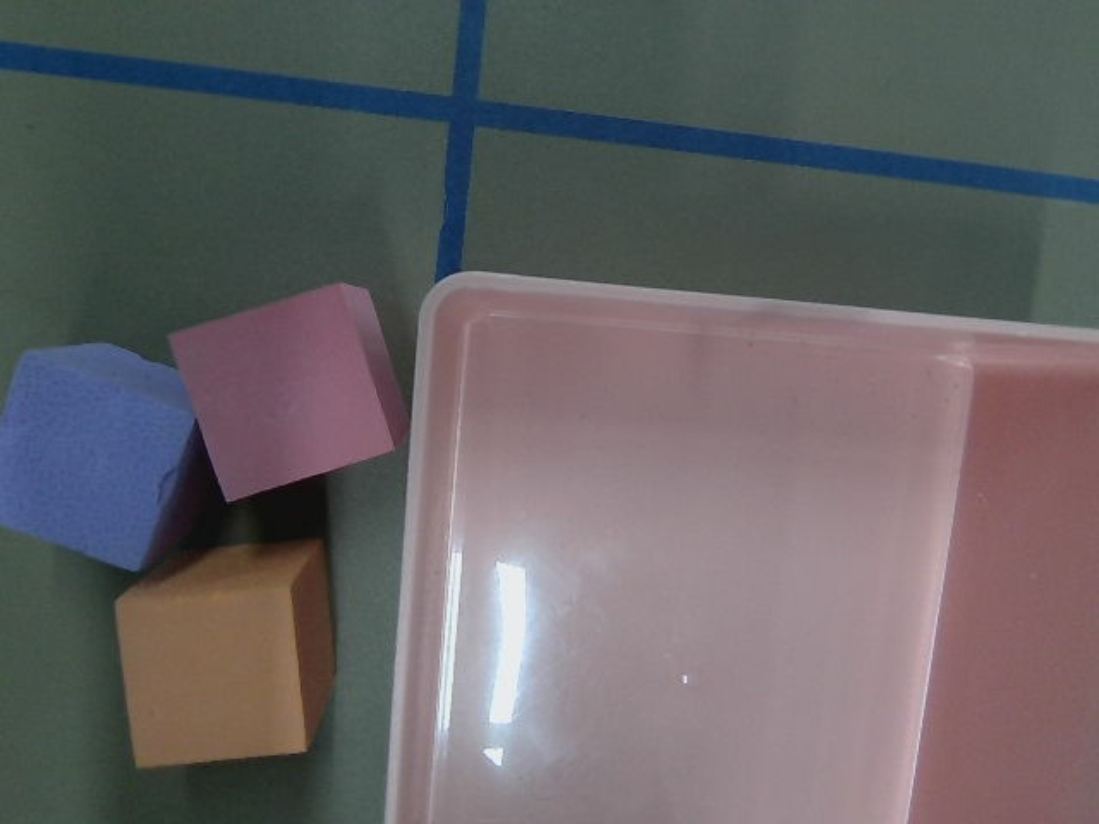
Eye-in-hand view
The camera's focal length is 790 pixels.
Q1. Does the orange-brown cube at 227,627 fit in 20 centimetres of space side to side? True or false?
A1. true

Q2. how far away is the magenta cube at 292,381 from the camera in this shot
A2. about 26.2 centimetres

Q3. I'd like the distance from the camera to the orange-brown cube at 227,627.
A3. about 27.5 centimetres

